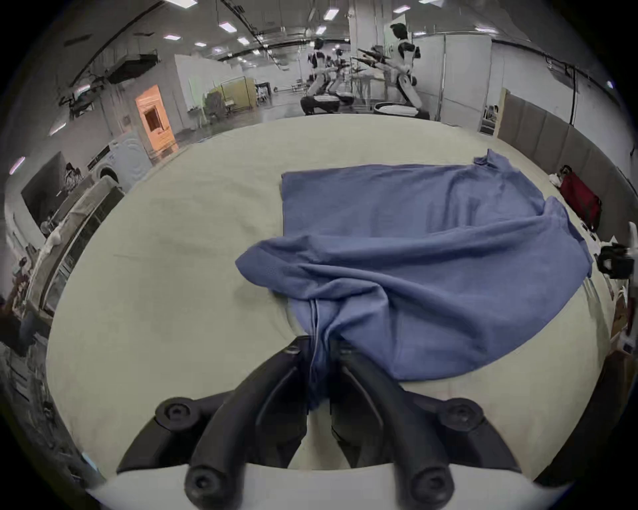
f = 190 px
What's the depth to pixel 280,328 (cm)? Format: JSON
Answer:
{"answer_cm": 14.2}
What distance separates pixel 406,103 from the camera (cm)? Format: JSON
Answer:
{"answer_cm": 177.5}
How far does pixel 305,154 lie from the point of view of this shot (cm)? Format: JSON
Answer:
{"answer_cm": 36.4}
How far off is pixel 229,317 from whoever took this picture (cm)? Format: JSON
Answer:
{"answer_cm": 14.9}
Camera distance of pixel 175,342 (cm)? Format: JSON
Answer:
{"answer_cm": 13.2}
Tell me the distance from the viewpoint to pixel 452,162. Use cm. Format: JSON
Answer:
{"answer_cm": 33.5}
